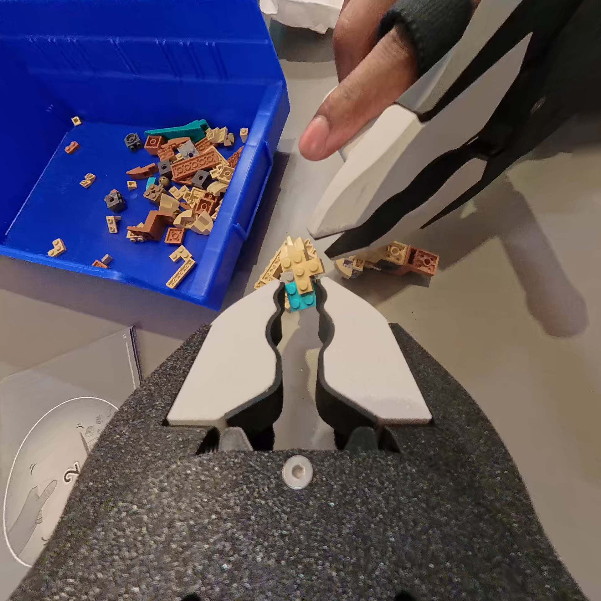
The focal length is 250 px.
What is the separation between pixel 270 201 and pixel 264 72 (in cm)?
9.9

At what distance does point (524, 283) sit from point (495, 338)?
0.05m

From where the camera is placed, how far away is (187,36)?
0.20 meters

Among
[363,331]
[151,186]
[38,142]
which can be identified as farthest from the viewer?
[38,142]

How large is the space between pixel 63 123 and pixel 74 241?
0.540 ft

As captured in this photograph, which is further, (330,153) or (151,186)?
(151,186)

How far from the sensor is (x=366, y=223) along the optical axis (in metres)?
0.13

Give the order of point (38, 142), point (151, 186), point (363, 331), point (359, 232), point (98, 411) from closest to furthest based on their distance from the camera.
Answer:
point (363, 331)
point (359, 232)
point (98, 411)
point (151, 186)
point (38, 142)

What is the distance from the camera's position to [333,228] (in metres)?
0.11

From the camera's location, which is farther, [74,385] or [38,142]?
[38,142]

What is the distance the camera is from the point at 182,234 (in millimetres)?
239

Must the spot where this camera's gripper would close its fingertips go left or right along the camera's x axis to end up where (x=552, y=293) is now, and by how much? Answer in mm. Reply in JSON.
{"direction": "right", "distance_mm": 188}

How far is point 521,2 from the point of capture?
6.9 cm

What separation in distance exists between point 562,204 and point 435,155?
0.19 metres

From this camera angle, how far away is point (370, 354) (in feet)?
0.27

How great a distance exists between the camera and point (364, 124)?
0.10 metres

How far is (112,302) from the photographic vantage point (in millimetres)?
237

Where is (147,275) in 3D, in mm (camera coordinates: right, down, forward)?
(-143, -23, 236)

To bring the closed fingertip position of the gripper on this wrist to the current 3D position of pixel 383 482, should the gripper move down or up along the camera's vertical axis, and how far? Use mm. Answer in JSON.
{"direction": "down", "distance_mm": 44}

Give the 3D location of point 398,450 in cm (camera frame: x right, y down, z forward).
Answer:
(2.2, 3.4, 5.7)

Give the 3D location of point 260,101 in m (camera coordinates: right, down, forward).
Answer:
(-0.036, -0.183, 0.231)

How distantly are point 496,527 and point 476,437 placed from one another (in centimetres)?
1.9

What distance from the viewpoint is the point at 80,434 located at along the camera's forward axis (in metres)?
0.20

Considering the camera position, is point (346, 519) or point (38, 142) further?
point (38, 142)

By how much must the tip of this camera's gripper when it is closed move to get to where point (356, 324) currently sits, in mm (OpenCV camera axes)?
(21, 18, -50)

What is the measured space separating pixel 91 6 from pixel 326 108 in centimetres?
25.6

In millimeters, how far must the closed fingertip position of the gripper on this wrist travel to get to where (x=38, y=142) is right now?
367
